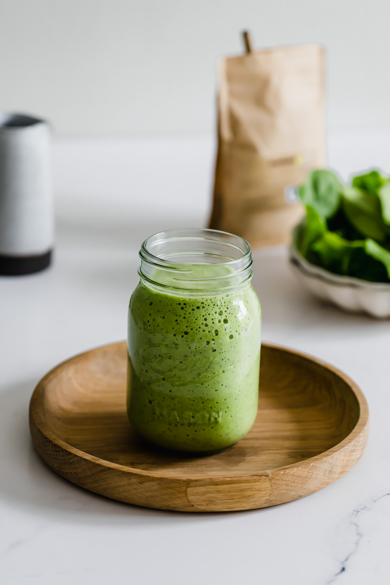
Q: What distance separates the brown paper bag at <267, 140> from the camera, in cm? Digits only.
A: 96.7
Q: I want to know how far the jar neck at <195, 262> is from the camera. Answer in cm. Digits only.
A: 64.3
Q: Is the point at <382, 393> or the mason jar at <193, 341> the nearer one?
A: mason jar at <193, 341>
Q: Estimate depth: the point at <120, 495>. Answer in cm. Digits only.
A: 56.3
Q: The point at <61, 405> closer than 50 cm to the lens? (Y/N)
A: N
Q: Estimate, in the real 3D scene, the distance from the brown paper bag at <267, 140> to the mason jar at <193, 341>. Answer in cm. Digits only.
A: 44.2
